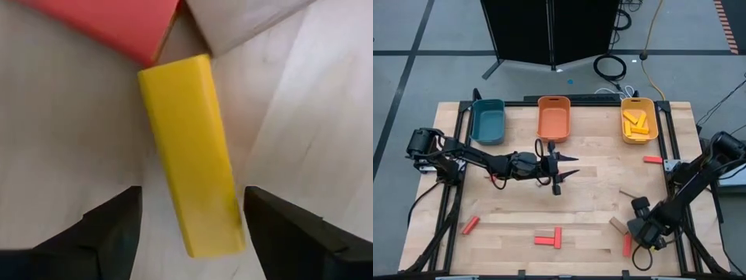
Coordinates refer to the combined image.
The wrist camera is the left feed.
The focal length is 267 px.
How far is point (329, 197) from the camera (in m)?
0.108
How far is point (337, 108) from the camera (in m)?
0.098
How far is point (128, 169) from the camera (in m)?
0.108
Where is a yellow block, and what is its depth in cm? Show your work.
Pixel: (190, 151)
Opposite edges: (172, 61), (211, 257)
Span in the image = sqrt((211 - 172)^2 + (257 - 61)^2) = 200 px
True span ≈ 7.2 cm
Distance = focal length * true span / span in the image = 267 * 7.2 / 200 = 9.6 cm
